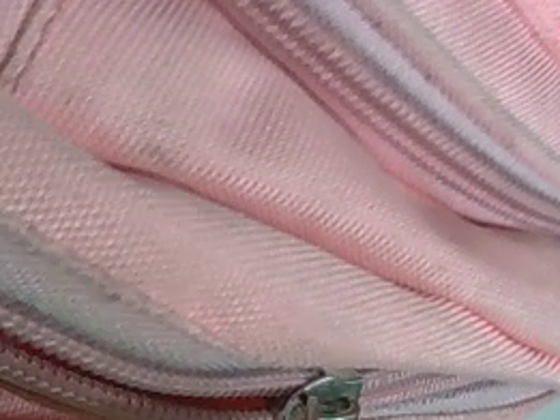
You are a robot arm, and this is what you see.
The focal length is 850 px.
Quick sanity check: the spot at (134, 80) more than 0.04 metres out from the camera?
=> Yes
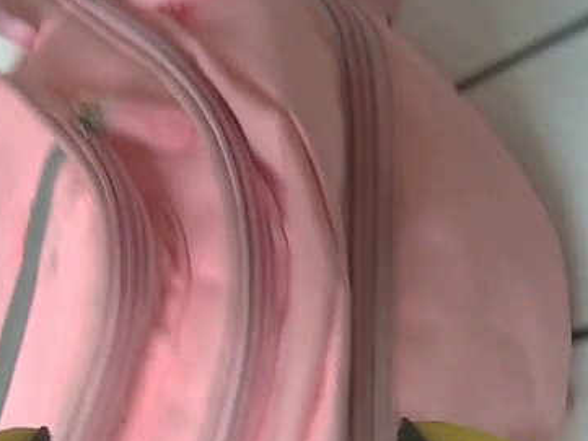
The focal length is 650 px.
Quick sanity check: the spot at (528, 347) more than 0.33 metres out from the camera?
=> No
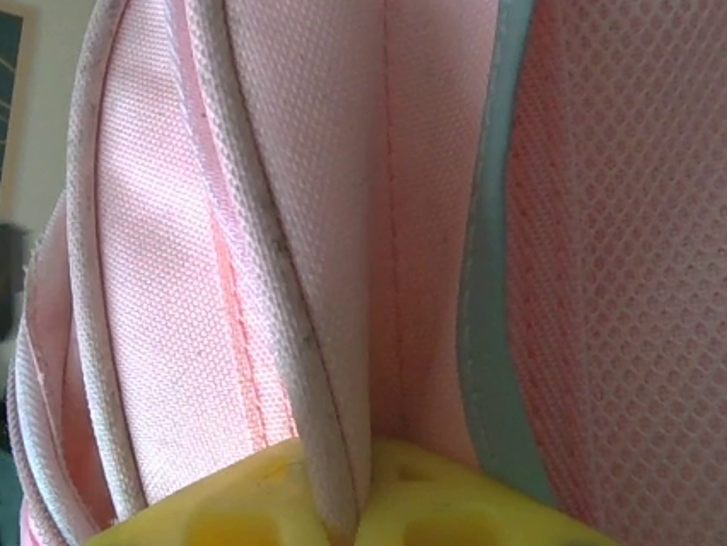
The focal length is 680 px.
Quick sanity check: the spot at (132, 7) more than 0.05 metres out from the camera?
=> Yes
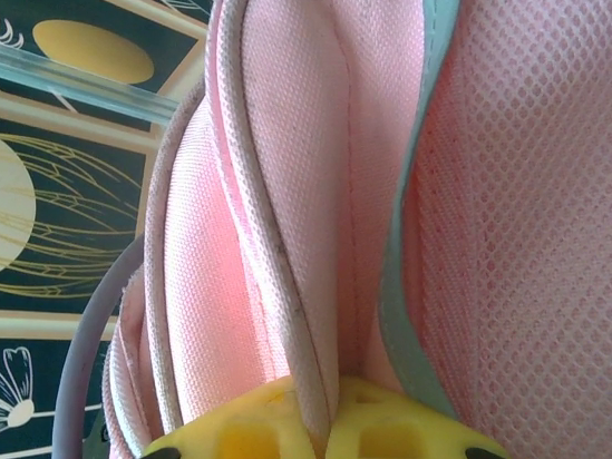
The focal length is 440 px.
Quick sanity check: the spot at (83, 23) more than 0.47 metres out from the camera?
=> Yes
